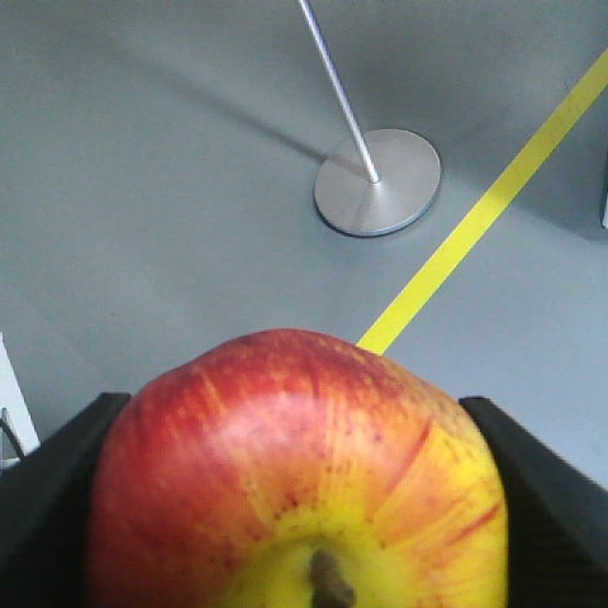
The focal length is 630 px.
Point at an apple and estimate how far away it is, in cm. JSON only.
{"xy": [286, 471], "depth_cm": 8.8}
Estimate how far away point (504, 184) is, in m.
1.276
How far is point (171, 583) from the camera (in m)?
0.087
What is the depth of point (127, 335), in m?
1.409
